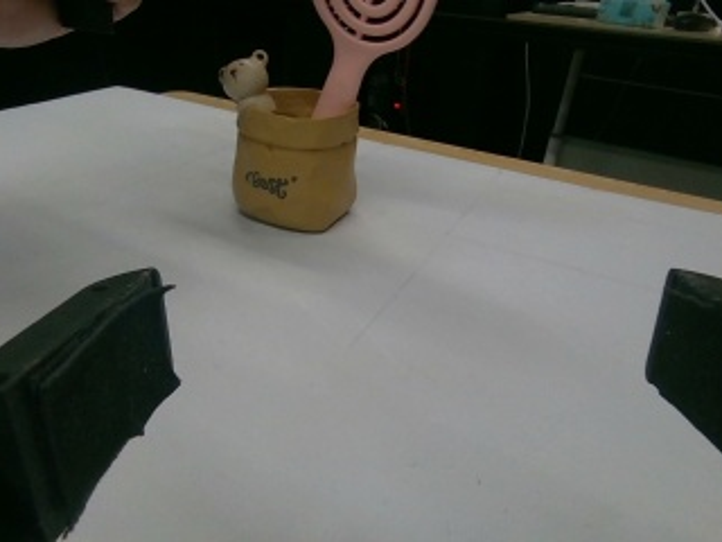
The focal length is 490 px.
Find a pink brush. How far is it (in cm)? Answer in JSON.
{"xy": [373, 25], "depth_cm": 27.6}
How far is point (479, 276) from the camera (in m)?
0.290
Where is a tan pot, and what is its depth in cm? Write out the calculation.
Position in the image: (292, 175)
Edges: (236, 157), (353, 161)
Size in the image = √((353 − 236)² + (161 − 157)²) = 117 px
Physical size ≈ 7.6 cm
Depth = focal length × physical size ÷ size in the image = 490 × 7.6 ÷ 117 = 31.8 cm
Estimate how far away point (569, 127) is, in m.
1.607
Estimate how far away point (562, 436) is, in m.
0.193
